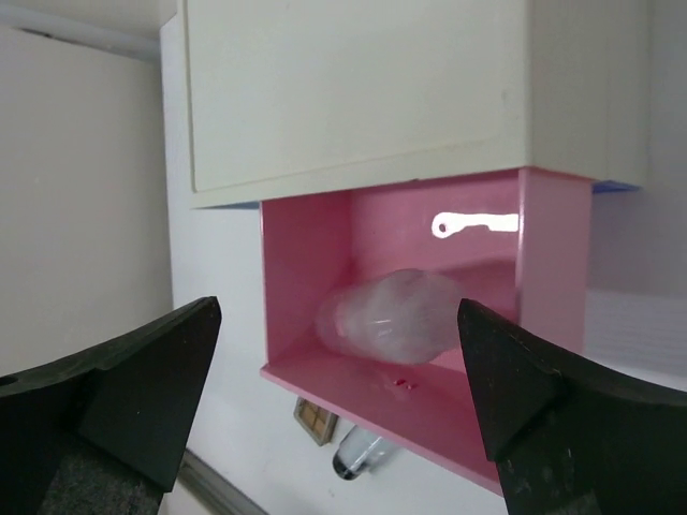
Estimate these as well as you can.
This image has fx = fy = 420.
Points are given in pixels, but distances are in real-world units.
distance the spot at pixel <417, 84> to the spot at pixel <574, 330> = 12 cm
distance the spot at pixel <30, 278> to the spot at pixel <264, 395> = 41 cm
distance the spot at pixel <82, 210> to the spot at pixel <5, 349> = 23 cm
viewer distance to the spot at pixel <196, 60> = 26 cm
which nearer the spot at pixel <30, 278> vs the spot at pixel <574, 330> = the spot at pixel <574, 330>
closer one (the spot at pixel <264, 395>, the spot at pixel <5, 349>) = the spot at pixel <264, 395>
